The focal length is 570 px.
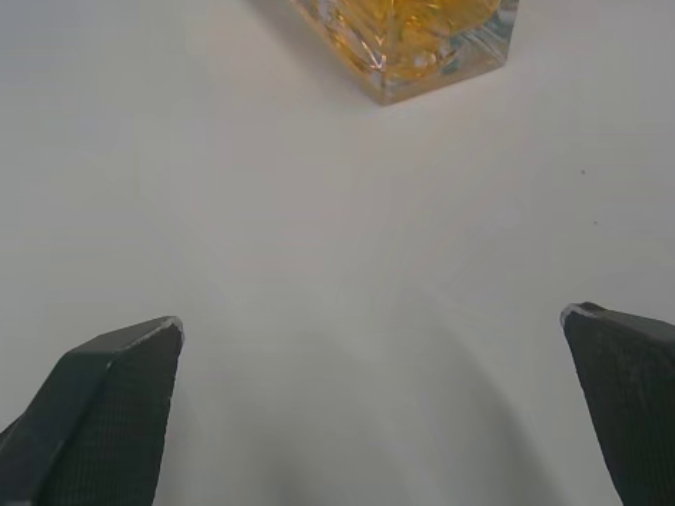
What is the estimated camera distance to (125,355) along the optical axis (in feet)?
0.24

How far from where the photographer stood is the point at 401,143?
19.6 cm

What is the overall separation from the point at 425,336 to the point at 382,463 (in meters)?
0.04

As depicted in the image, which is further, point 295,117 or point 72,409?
point 295,117

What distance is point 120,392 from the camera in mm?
72

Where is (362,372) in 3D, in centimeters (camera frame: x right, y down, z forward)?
(0.6, 3.0, 13.9)

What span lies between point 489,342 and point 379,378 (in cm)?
2.9

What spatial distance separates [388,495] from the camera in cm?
12.0

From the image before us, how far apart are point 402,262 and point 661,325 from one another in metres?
0.08

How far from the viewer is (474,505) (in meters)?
0.12

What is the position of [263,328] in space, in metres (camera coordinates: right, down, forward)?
(-0.019, 0.020, 0.148)

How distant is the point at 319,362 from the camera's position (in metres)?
0.14

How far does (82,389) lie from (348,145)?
0.478ft

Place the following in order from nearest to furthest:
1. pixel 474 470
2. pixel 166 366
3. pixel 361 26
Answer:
pixel 166 366 → pixel 474 470 → pixel 361 26

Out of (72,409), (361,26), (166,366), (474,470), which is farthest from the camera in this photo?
(361,26)

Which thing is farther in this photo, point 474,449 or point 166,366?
point 474,449

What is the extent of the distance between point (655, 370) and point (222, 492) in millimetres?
89

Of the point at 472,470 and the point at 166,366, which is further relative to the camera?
the point at 472,470

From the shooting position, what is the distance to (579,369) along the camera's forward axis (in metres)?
0.10

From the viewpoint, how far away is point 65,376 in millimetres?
69

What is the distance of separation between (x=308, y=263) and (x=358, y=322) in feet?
0.08

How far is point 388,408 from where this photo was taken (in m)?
0.13

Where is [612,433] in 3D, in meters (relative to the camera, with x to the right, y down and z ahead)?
(0.041, 0.027, 0.085)
